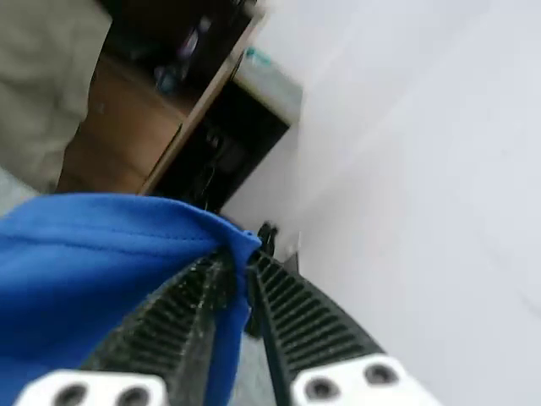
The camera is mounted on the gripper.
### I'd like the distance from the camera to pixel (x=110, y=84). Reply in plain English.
76.3cm.

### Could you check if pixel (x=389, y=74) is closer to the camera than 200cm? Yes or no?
yes

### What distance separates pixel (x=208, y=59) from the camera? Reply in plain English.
Roughly 77.4cm from the viewpoint.

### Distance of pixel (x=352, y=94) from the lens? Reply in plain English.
Estimated at 109.1cm.

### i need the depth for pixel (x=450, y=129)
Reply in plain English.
It's roughly 79.4cm from the lens.

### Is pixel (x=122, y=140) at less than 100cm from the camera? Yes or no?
yes

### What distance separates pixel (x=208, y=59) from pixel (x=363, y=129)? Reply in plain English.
Around 51.4cm, point to point.

